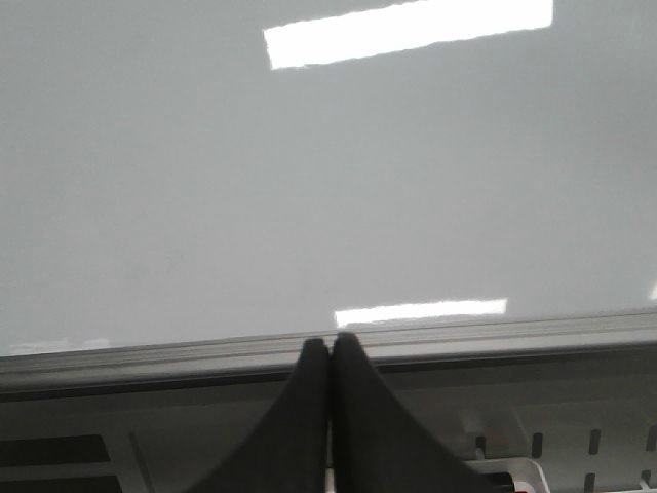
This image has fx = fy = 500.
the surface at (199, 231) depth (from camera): 0.31 m.
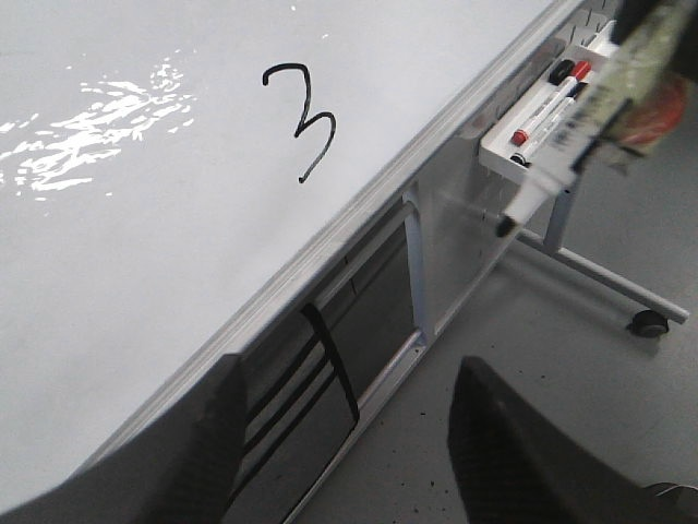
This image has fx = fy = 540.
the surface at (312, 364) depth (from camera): 0.47 m.
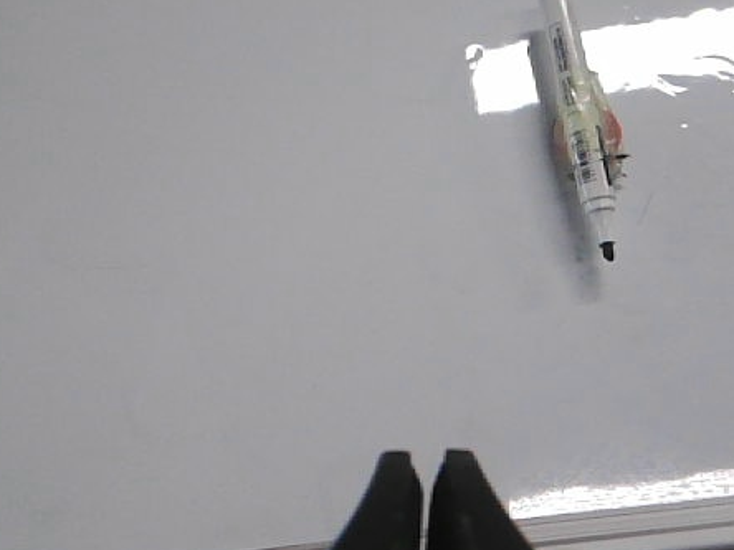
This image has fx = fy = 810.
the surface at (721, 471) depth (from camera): 0.31 m.
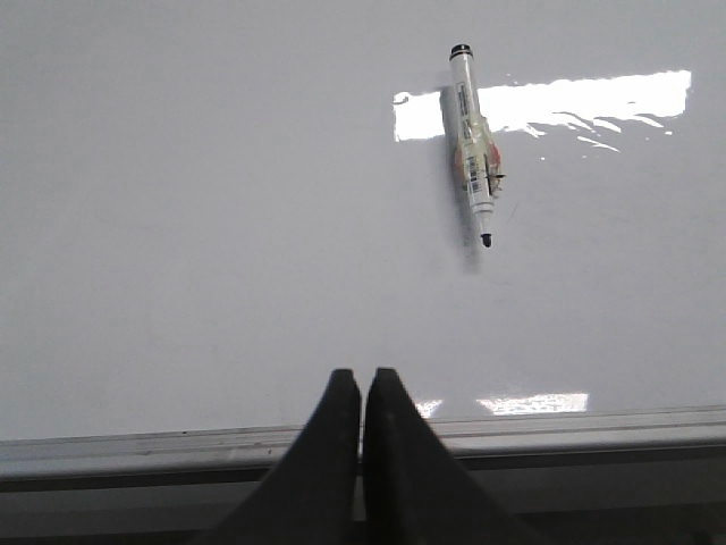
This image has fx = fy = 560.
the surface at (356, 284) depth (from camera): 0.34 m.
